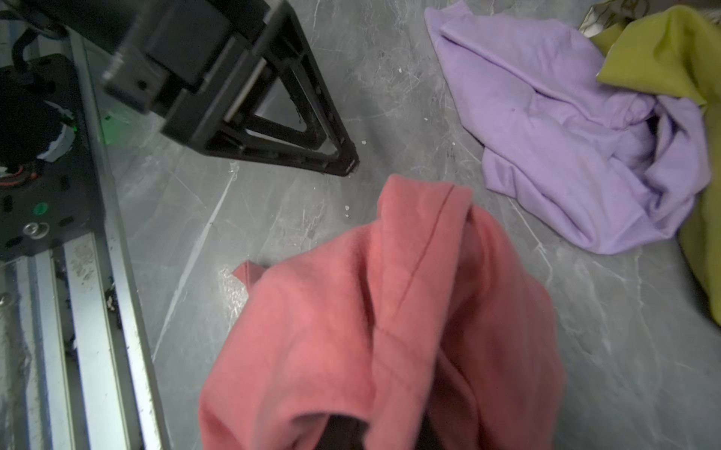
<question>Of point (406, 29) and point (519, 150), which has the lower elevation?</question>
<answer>Point (406, 29)</answer>
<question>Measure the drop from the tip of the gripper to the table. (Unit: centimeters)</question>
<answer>10.8 centimeters</answer>
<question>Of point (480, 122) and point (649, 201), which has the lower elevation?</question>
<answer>Point (480, 122)</answer>
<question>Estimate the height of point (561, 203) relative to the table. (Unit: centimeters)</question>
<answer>3.8 centimeters</answer>
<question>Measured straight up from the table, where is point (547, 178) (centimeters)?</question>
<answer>4.4 centimeters</answer>
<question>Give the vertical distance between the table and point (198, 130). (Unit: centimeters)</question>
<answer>13.1 centimeters</answer>
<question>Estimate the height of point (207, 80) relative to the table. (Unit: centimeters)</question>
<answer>14.1 centimeters</answer>
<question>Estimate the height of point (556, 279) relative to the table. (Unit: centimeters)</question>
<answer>0.0 centimeters</answer>
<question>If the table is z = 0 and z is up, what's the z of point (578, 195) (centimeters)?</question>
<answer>4.3 centimeters</answer>
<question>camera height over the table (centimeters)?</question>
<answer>21.4 centimeters</answer>
